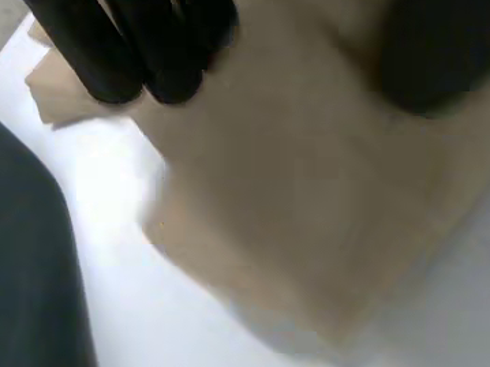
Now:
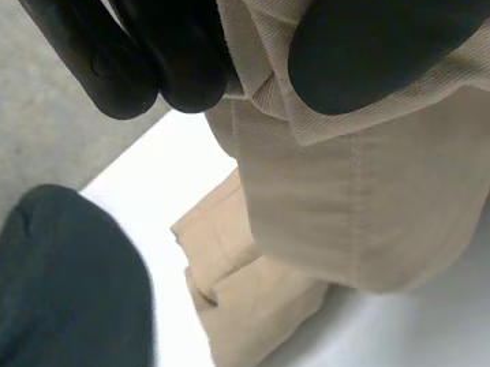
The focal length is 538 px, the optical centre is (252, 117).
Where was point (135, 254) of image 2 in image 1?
[36, 162]
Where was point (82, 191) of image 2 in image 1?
out of view
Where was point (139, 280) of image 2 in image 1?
[46, 204]
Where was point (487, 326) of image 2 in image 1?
out of view
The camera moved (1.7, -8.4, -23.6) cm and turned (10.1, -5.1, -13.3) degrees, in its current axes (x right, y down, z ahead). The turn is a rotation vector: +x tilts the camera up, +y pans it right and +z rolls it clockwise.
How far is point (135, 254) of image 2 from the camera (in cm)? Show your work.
Same point in image 1: (36, 162)
Lens distortion: small
With the camera's turn undone = (36, 162) rotated by (-10.1, 5.1, 13.3) degrees = (70, 210)
Disparity in x = 70 - 135 = -65 px
Pixels from centre = 70 - 252 = -182 px
Depth = (focal length * move right - pixels from centre * move ahead) / disparity = (538 * 1.7 - (-182) * (-23.6)) / (-65) = (914.6 - 4295.2) / (-65) = -3380.6 / (-65) = 52.0 cm
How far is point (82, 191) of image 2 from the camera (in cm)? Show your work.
Same point in image 1: out of view, so can't triangulate
Depth by eye ≈ 75.0 cm
